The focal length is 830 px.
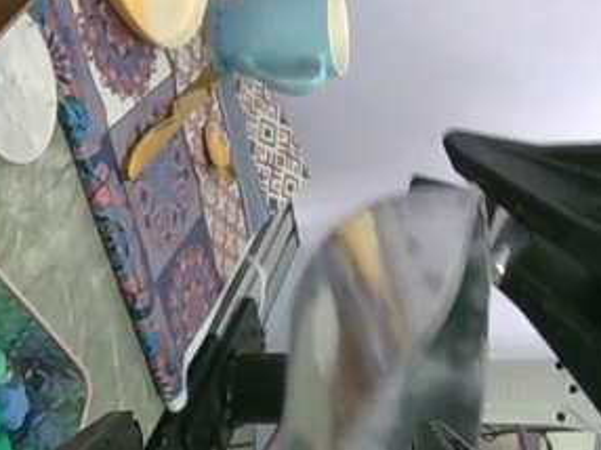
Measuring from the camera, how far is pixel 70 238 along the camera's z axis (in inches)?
19.41

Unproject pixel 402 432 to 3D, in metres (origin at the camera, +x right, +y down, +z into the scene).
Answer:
(0.019, 0.039, 0.150)

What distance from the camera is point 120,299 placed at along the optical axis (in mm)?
548

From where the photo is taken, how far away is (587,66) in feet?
2.671

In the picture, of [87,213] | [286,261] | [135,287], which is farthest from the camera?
[286,261]

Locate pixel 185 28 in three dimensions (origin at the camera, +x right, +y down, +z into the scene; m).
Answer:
(-0.086, -0.146, 0.647)

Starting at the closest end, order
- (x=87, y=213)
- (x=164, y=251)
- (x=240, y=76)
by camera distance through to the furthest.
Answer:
(x=87, y=213), (x=164, y=251), (x=240, y=76)

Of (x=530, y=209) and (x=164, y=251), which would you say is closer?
(x=530, y=209)

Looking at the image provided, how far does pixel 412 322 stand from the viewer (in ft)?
0.506

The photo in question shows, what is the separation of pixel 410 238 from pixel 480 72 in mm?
710

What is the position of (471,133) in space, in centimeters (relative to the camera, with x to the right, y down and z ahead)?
(4.5, -2.3, 22.0)

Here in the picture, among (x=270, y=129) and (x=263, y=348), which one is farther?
(x=270, y=129)

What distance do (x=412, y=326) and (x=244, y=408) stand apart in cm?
55.5

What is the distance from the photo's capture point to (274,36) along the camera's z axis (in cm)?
73.3

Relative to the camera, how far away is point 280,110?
88.2cm

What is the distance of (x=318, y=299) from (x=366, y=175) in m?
0.769

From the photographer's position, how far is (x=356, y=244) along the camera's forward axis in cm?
15.9

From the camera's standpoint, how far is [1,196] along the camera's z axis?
0.431 metres

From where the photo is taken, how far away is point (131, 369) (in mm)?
555

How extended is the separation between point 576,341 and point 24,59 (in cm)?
33.5

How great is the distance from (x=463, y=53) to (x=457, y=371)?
0.711 metres

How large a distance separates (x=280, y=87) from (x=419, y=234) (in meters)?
0.603

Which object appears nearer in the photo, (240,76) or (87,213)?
(87,213)
